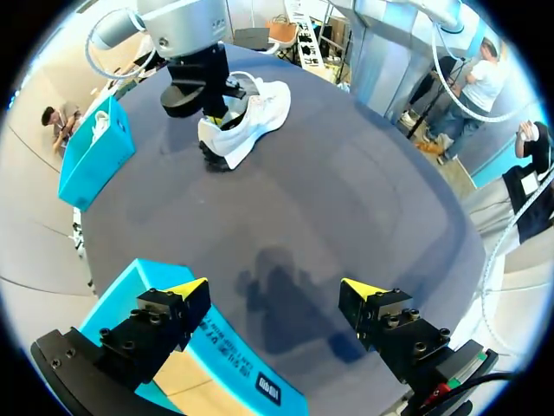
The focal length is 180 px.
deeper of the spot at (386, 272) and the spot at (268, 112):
The spot at (268, 112).
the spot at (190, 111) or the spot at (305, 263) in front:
The spot at (190, 111).
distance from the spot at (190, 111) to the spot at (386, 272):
43.0 centimetres.
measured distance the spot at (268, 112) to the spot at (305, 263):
31.9 centimetres.
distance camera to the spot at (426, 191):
34.9 centimetres.
